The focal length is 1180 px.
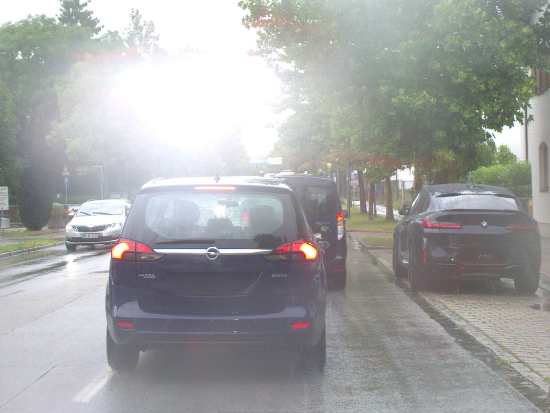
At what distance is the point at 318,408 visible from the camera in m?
8.60

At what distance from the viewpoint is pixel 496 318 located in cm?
1443

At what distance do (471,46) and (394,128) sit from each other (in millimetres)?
3379

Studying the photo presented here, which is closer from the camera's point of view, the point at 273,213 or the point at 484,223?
the point at 273,213

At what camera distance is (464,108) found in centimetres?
2827

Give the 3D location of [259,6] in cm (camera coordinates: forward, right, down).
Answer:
(3012, -40, -507)

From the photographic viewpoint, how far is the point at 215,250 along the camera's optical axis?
899cm

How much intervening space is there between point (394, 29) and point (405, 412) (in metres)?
22.2

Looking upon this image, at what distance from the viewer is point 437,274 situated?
671 inches

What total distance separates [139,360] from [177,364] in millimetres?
955

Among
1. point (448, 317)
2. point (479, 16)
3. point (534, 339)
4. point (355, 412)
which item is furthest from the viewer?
point (479, 16)

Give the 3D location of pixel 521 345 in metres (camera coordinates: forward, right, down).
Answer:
(11.76, 2.46, 1.38)

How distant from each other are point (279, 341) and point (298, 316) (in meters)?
0.24

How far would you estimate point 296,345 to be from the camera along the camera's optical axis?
352 inches

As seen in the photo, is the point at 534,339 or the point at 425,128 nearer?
the point at 534,339

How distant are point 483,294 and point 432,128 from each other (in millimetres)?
13692

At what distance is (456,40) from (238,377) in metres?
22.7

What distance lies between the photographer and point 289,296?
8954 mm

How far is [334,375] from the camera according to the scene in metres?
9.38

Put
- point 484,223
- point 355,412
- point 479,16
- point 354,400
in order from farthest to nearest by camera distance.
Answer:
point 479,16 > point 484,223 > point 354,400 > point 355,412

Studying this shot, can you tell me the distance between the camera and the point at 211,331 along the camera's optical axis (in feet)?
29.2

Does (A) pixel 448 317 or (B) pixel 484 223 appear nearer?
(A) pixel 448 317

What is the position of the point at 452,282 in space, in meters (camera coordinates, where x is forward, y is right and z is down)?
(17.00, 2.56, 1.08)
